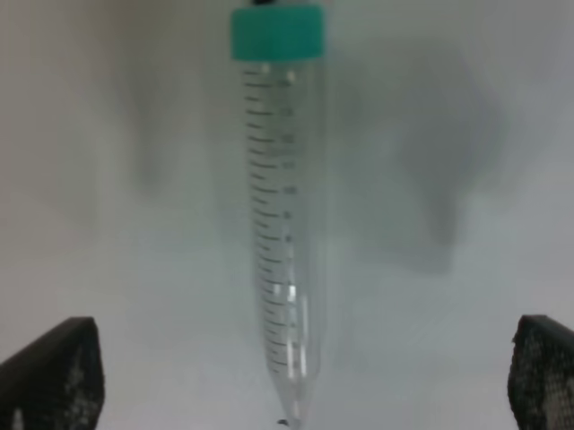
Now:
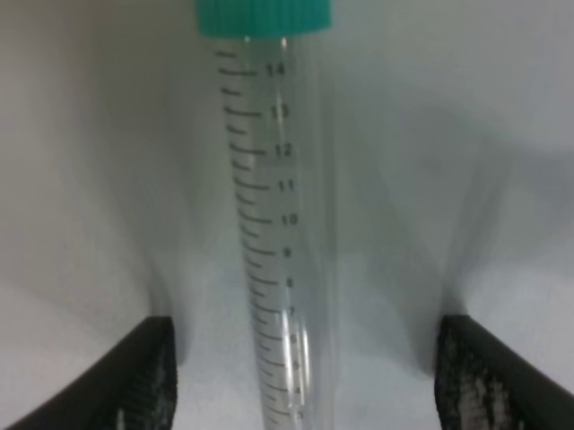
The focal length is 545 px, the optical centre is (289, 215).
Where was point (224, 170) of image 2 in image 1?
[242, 163]
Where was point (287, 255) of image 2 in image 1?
[290, 236]
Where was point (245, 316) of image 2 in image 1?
[253, 288]
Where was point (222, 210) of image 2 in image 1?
[239, 197]
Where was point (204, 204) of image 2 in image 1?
[224, 191]
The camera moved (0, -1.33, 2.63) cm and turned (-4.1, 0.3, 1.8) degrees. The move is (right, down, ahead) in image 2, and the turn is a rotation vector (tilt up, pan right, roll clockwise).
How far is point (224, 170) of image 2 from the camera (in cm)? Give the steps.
Same point in image 1: (242, 163)
Lens distortion: small
Without the rotation = (242, 163) rotated by (4.1, -0.3, -1.8) degrees = (236, 125)
Parallax in y = 125 − 170 = -45 px
Pixels from centre = 125 − 215 = -90 px
Depth = (focal length × move down − pixels from centre × move ahead) / parallax = (545 × (-1.33) − (-90) × 2.63) / (-45) = (-724.85 − (-236.7)) / (-45) = -488.15 / (-45) = 10.8 cm
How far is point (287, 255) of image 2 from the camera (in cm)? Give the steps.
Same point in image 1: (290, 236)
Lens distortion: small
Without the rotation = (290, 236) rotated by (4.1, -0.3, -1.8) degrees = (287, 197)
Parallax in y = 197 − 255 = -58 px
Pixels from centre = 197 − 215 = -18 px
Depth = (focal length × move down − pixels from centre × move ahead) / parallax = (545 × (-1.33) − (-18) × 2.63) / (-58) = (-724.85 − (-47.34)) / (-58) = -677.51 / (-58) = 11.7 cm
